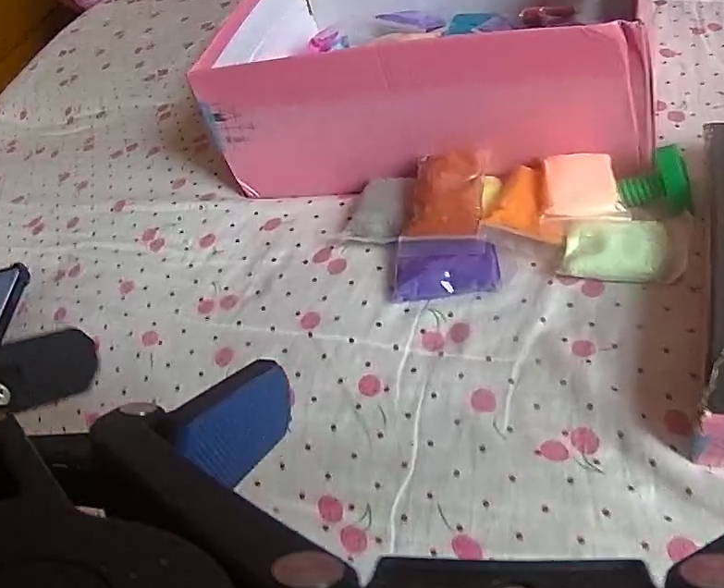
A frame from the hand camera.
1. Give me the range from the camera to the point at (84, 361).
~18.5 cm
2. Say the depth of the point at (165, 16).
~78.4 cm
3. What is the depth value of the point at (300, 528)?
~29.1 cm
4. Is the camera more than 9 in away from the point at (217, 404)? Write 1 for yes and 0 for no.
0
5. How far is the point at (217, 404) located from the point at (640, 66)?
~30.7 cm
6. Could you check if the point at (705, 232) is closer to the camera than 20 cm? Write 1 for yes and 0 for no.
0
